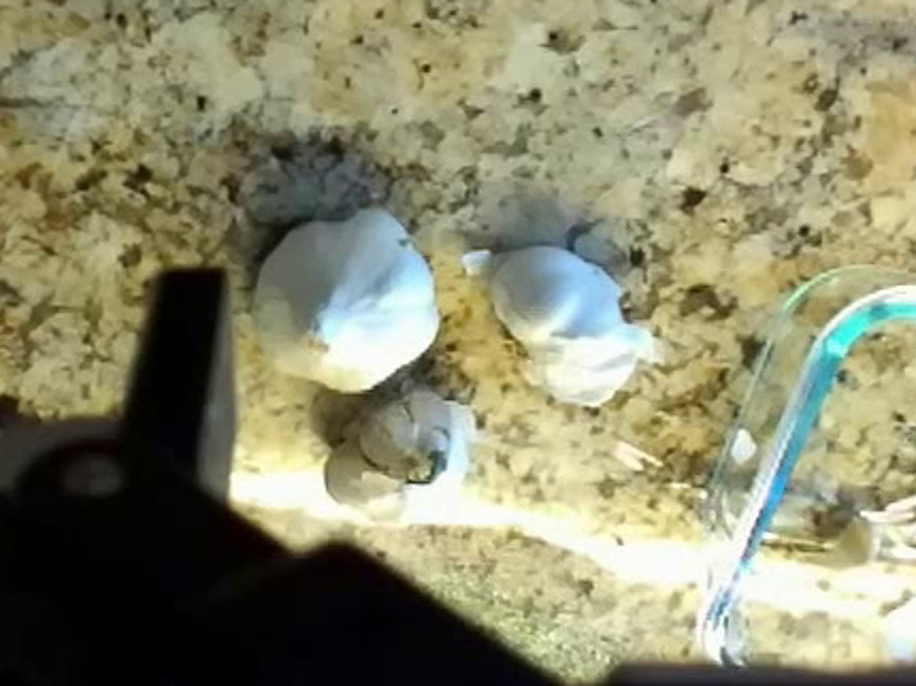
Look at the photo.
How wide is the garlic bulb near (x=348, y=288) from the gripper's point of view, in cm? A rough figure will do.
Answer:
6
